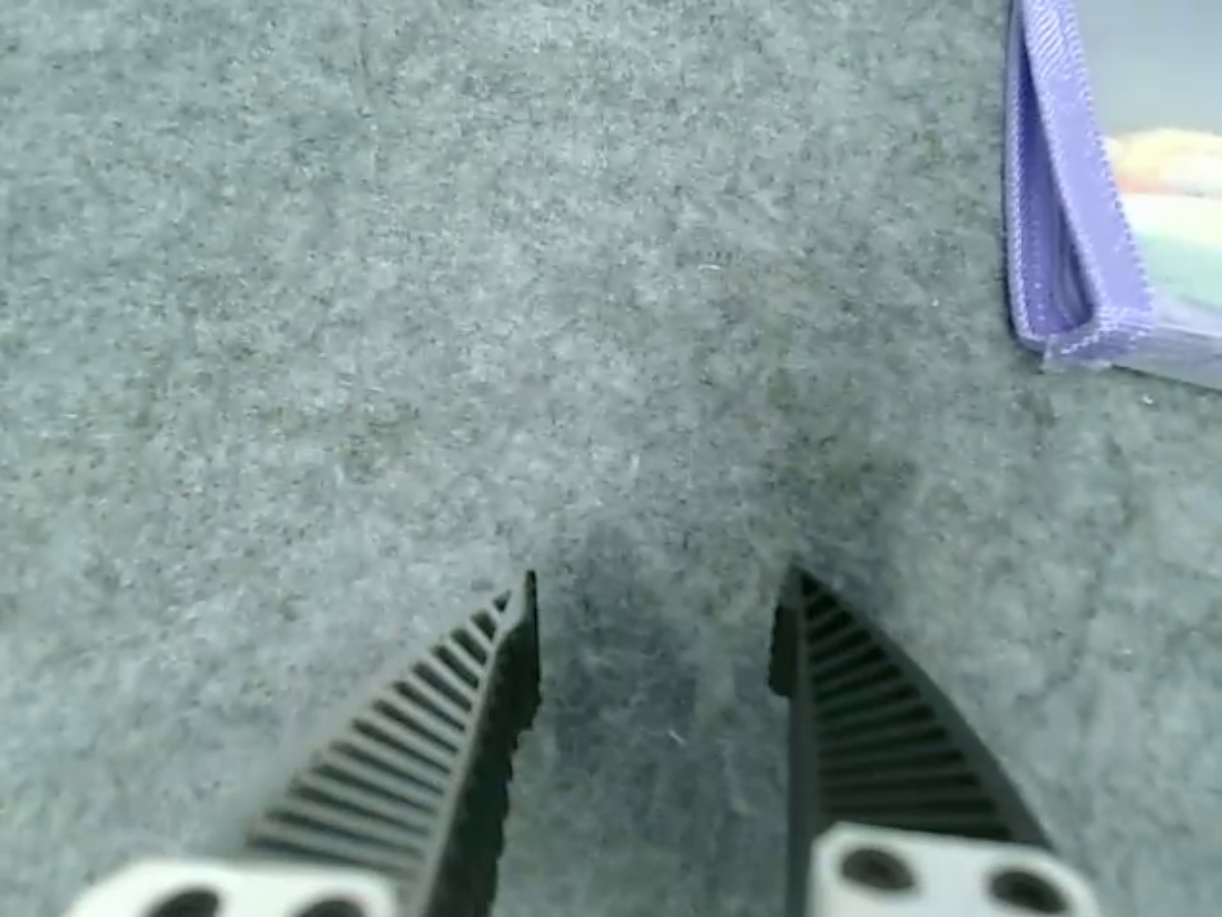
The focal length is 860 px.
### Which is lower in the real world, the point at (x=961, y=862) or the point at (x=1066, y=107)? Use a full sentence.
Of the point at (x=961, y=862) and the point at (x=1066, y=107), the point at (x=1066, y=107) is lower.

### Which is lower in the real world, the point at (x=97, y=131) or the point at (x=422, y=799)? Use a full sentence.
The one that's lower is the point at (x=97, y=131).

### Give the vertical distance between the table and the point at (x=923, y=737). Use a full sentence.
Relative to the table, the height of the point at (x=923, y=737) is 6.6 centimetres.

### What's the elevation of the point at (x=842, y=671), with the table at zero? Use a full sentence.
Relative to the table, the height of the point at (x=842, y=671) is 5.3 centimetres.

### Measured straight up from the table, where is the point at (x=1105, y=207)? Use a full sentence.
Measured up from the table, the point at (x=1105, y=207) is at 2.7 centimetres.

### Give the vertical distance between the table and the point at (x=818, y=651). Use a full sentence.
Measured up from the table, the point at (x=818, y=651) is at 4.9 centimetres.

